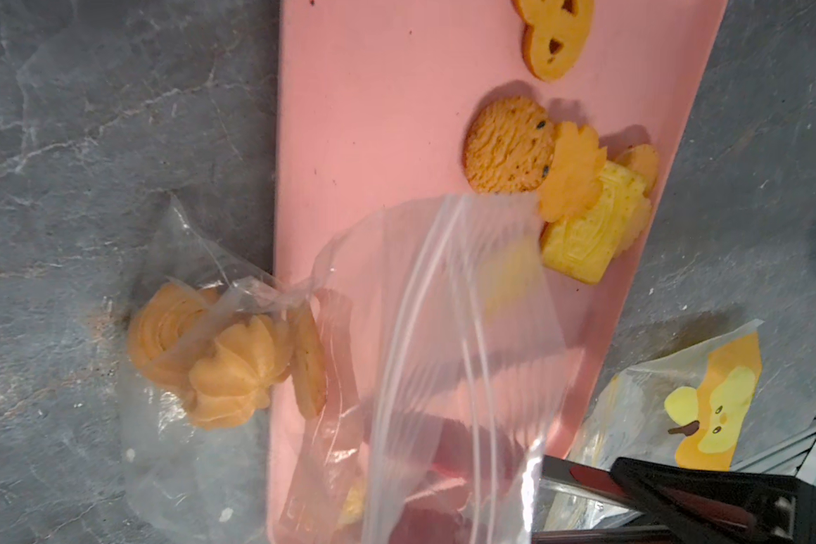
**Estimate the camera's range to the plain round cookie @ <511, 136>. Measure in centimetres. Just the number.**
20.2

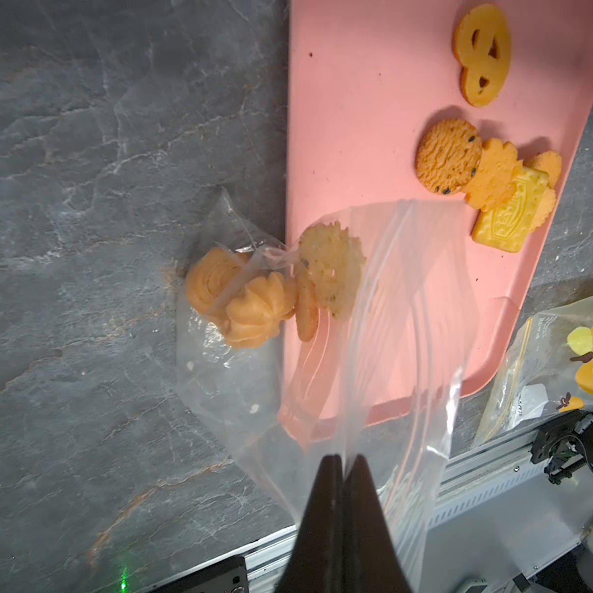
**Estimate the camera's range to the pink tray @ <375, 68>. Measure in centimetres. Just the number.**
17.6

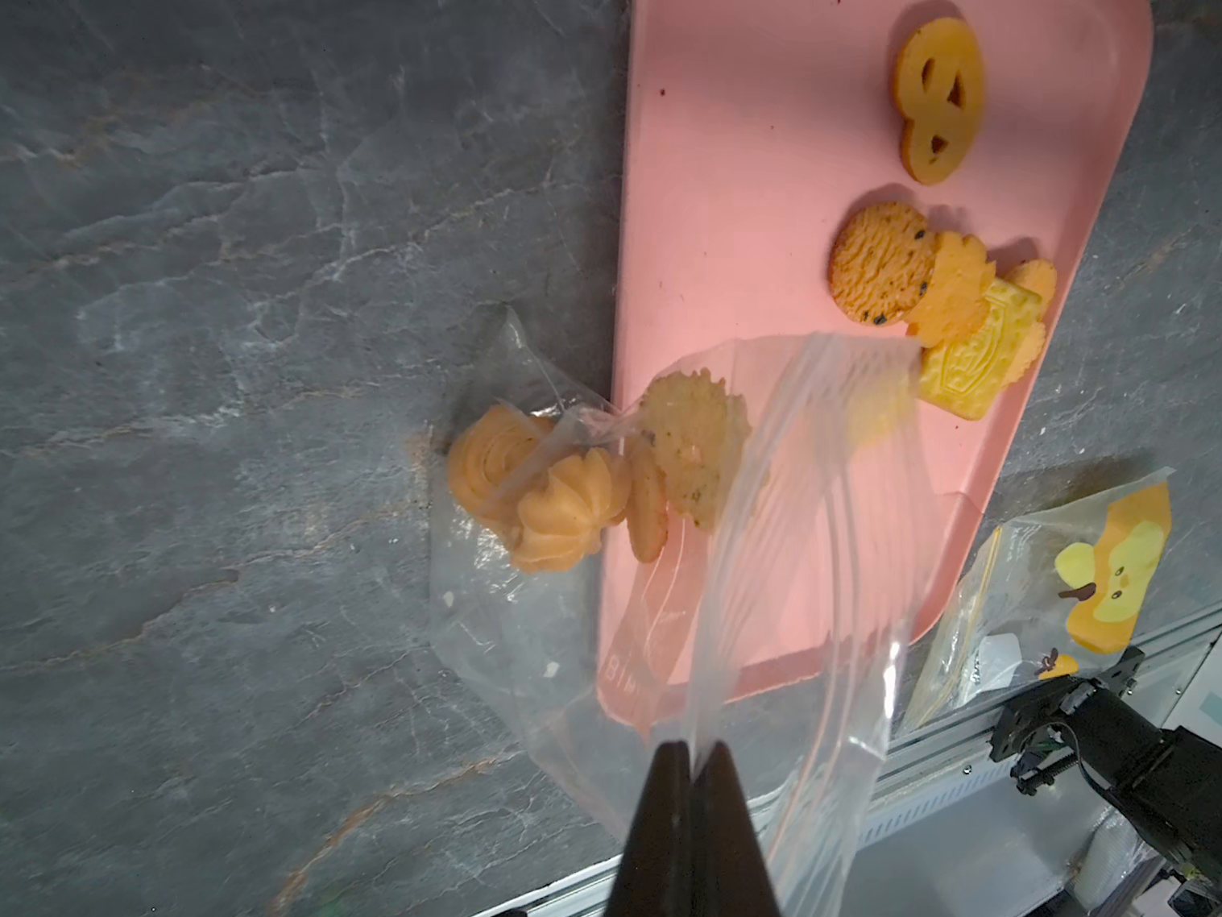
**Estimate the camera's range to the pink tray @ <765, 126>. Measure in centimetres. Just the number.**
17.6

